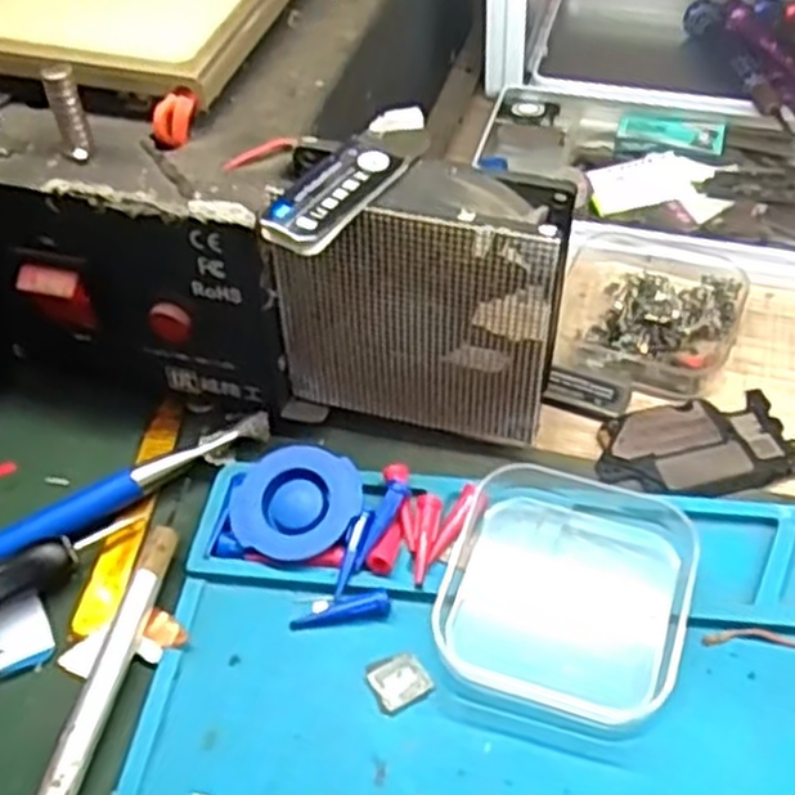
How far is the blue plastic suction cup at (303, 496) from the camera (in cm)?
28.6
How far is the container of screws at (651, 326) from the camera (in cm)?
34.3
